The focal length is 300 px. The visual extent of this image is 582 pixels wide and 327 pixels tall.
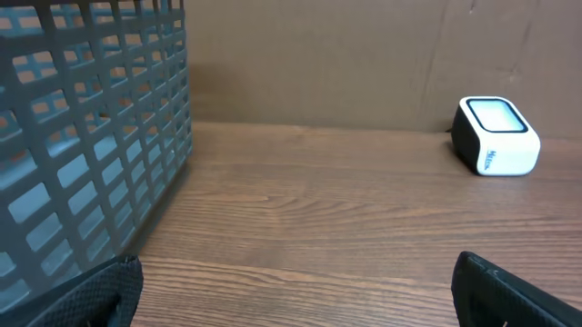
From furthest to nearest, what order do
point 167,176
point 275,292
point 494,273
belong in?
point 167,176, point 275,292, point 494,273

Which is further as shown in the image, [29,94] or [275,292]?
[275,292]

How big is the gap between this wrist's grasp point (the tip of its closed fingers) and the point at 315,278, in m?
0.21

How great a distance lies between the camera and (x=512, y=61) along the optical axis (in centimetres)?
52.5

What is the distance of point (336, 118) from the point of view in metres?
0.62

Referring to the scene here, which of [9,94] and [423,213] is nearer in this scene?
[9,94]

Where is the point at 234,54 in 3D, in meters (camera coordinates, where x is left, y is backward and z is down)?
(0.118, -0.586, -0.220)

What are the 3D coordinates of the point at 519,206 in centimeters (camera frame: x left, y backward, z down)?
(-30.3, -39.1, 5.6)

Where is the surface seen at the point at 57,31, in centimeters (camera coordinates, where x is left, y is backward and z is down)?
(13.7, -17.0, -7.8)

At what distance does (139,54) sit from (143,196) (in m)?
0.14

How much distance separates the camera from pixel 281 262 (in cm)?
31.1

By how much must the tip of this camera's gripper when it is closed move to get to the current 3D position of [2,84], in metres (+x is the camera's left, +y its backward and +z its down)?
(0.140, -0.047, -0.072)

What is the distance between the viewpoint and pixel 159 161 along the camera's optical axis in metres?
0.32

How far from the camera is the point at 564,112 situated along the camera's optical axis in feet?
1.82

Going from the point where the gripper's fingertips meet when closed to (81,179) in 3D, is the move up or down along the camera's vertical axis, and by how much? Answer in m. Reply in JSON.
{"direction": "up", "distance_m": 0.023}

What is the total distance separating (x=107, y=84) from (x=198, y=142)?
340 millimetres

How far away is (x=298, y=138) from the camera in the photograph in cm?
57.2

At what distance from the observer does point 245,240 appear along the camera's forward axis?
33.9 cm

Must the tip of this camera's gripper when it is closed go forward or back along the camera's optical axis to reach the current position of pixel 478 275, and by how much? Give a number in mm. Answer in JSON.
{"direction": "back", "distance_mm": 17}

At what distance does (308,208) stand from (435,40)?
390mm

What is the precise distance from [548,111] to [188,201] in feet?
2.18

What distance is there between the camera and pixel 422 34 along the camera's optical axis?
0.52 m

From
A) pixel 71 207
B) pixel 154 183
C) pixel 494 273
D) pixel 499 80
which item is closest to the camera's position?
pixel 494 273

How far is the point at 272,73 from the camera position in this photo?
59.5 centimetres

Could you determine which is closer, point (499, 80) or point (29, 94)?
point (29, 94)

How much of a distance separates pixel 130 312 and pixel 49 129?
0.469 ft

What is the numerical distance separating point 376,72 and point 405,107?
0.305ft
